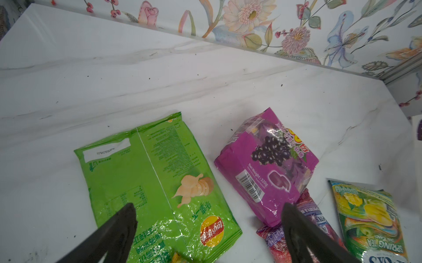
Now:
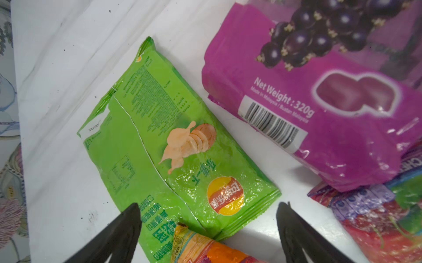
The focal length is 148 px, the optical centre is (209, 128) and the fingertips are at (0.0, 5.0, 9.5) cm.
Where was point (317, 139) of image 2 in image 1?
[267, 197]
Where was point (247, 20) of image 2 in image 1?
[248, 139]
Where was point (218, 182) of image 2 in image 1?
[210, 219]
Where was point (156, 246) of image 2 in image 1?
out of view
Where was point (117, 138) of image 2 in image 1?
[131, 168]
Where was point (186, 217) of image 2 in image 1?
[180, 248]
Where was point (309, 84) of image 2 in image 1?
[266, 173]
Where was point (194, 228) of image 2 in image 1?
[184, 259]
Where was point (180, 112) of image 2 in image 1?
[193, 165]
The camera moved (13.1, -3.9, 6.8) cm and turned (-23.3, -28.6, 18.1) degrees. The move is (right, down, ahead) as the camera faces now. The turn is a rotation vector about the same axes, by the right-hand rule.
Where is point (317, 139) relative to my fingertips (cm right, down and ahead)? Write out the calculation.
In image 1: (267, 197)
Lens distortion: small
Corrected for the turn = (267, 197) rotated by (23.3, 28.6, -18.1) degrees = (390, 105)
Shift in x = 390 - 317 = 73 px
Pixels from centre = 390 - 209 = 181 px
Depth = (focal length * move right - pixels from centre * move ahead) / shift = (148 * 13.1 - 181 * 6.8) / 73 = (1938.8 - 1230.8) / 73 = 708 / 73 = 9.7 cm
Right of the camera = (x - centre x) * depth / focal length = (317 - 209) * 9.7 / 148 = 7.1 cm
Down from the camera = (y - centre y) * depth / focal length = (139 - 128) * 9.7 / 148 = 0.7 cm
Offset = (right, down, depth) - fingertips = (7.1, 0.7, 9.7) - (0.0, 5.0, 9.5) = (7.1, -4.3, 0.2) cm
Would the fingertips close on that exact spot? no
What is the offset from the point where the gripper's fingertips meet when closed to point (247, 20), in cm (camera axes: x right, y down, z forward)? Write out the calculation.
In image 1: (248, 139)
Lens distortion: small
Corrected for the turn = (248, 139) rotated by (23.3, 28.6, -18.1) degrees = (348, 34)
Shift in x = 348 - 247 = 101 px
Pixels from centre = 348 - 209 = 139 px
Depth = (focal length * move right - pixels from centre * move ahead) / shift = (148 * 13.1 - 139 * 6.8) / 101 = (1938.8 - 945.2) / 101 = 993.6 / 101 = 9.8 cm
Right of the camera ~ 2.6 cm
Down from the camera ~ -6.8 cm
Offset = (right, down, depth) - fingertips = (2.6, -6.8, 9.8) - (0.0, 5.0, 9.5) = (2.6, -11.8, 0.3) cm
Would the fingertips close on that exact spot? no
